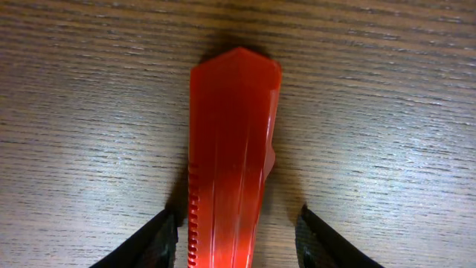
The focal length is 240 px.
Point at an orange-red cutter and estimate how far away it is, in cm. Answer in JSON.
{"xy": [235, 81], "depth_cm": 6.1}
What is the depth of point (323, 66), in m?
0.068
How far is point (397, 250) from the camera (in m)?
0.106
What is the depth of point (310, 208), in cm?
9.4
